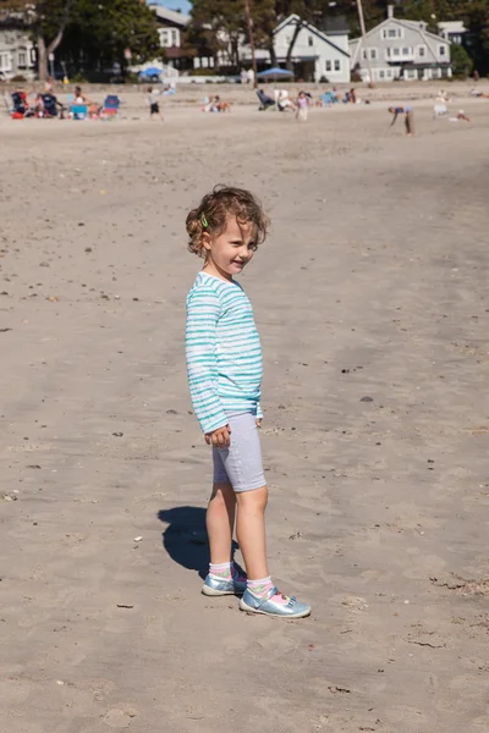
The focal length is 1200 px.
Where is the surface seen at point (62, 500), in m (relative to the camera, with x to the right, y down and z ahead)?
(-0.91, 0.67, 5.98)

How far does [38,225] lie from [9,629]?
11266mm

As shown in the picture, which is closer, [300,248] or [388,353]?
[388,353]

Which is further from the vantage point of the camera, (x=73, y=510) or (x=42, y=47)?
(x=42, y=47)

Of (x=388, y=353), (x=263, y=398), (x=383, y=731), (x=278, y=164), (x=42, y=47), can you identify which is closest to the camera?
(x=383, y=731)

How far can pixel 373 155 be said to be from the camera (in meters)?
27.1

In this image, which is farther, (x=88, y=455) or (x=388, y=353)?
(x=388, y=353)

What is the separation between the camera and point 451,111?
5128cm

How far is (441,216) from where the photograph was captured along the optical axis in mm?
17312

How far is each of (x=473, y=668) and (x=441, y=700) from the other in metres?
0.27

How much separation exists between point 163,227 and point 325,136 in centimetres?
1948

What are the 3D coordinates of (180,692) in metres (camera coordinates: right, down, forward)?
(-0.22, 1.11, 4.08)

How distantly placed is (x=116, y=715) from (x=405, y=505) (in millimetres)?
2522

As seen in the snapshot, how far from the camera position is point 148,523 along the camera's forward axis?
570cm

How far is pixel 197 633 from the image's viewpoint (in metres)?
4.55

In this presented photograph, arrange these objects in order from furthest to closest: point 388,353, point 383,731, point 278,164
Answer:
1. point 278,164
2. point 388,353
3. point 383,731

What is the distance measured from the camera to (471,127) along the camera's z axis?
3872 centimetres

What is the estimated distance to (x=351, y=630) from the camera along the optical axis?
4.59m

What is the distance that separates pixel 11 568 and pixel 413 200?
581 inches

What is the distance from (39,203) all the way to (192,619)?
13.4 meters

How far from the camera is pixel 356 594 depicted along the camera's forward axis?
16.2 feet

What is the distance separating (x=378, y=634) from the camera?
4559 mm

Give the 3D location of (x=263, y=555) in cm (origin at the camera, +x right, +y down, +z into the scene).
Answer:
(8, 76, 479)
